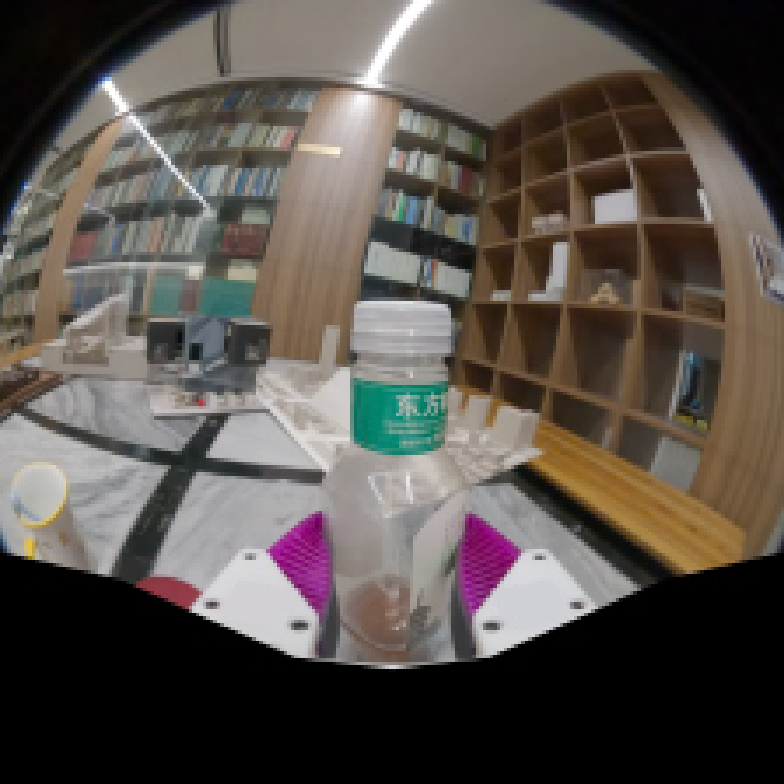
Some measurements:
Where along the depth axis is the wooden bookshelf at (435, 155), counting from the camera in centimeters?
Close to 209.8 cm.

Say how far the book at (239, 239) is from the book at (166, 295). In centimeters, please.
Roughly 72.3 cm.

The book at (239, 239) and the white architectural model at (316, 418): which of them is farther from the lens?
That's the book.

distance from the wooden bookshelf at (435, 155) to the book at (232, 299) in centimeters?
I'd say 211.1 cm.

